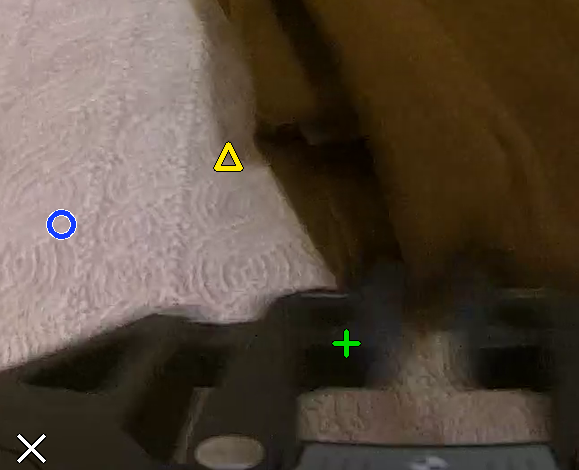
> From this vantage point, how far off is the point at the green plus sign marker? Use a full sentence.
The distance between the lens and the point at the green plus sign marker is 9.7 cm.
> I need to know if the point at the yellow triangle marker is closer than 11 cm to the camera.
No
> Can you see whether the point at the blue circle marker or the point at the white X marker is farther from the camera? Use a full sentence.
Ranking the point at the blue circle marker and the point at the white X marker by depth, the farther comes out as the point at the blue circle marker.
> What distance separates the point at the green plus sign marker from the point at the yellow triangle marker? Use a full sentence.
Going straight from the point at the green plus sign marker to the point at the yellow triangle marker covers 9.1 cm.
